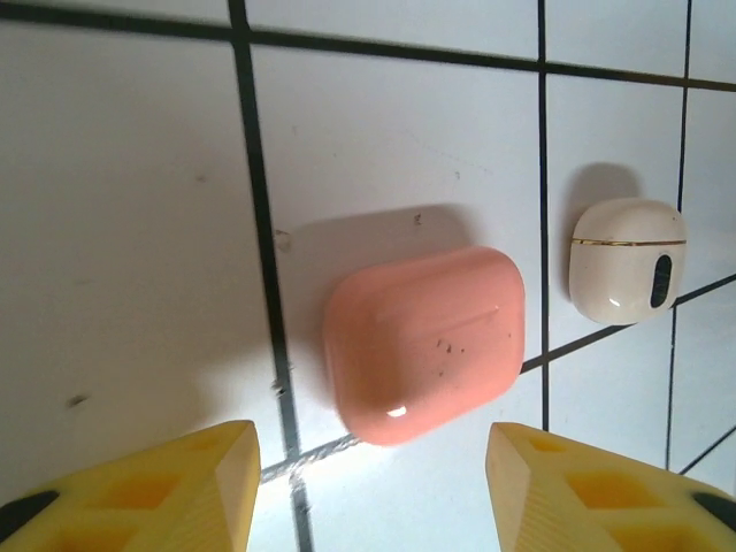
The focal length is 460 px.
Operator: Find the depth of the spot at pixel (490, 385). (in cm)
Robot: 12.0
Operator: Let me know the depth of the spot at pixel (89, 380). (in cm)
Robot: 8.8
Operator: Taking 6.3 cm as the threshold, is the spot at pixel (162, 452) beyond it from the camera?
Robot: yes
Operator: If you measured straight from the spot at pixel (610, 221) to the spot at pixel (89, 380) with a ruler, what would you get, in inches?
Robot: 6.1
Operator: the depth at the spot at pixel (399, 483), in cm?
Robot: 13.5
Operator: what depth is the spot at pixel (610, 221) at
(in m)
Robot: 0.152
